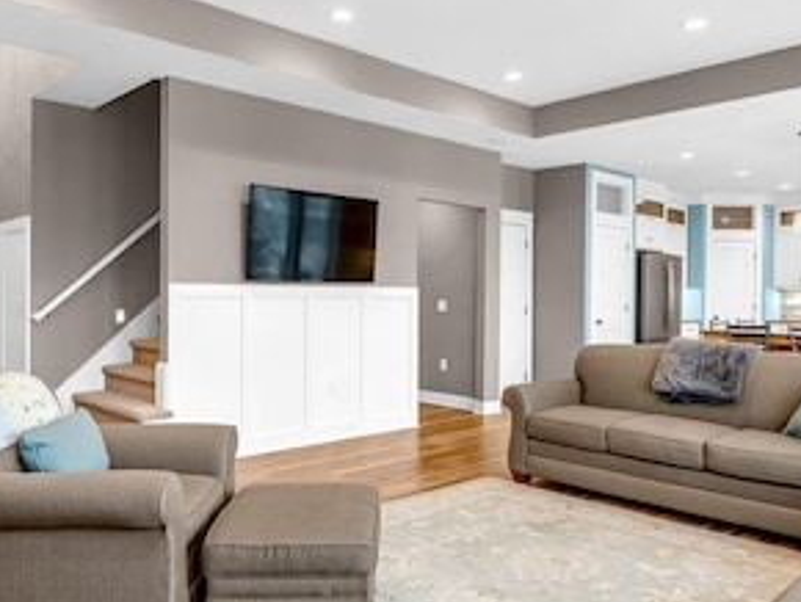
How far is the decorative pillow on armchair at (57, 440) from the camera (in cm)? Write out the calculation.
Endpoints: (16, 442), (106, 443)
Actual size ≈ 31.0 cm
Size in pixels = √((106 - 16)² + (443 - 442)²) = 90 px
Focal length ≈ 760 px
Distance from the camera = focal length · actual size / size in pixels = 760 · 31.0 / 90 = 261.8 cm
